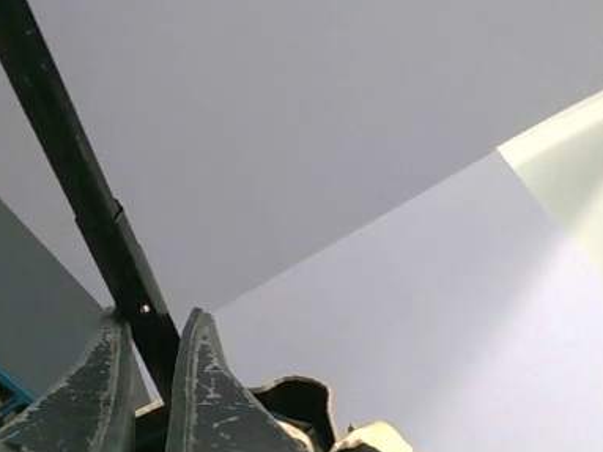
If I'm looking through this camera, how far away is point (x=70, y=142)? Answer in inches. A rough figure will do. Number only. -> 4
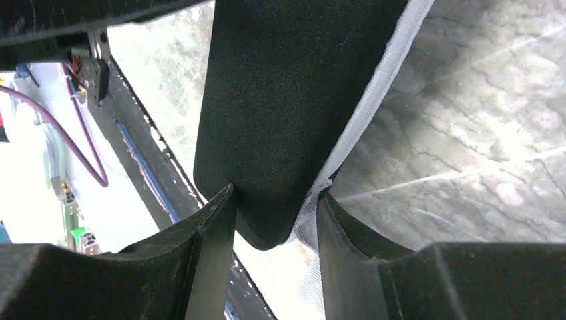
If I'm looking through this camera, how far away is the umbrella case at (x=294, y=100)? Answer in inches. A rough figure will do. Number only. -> 4
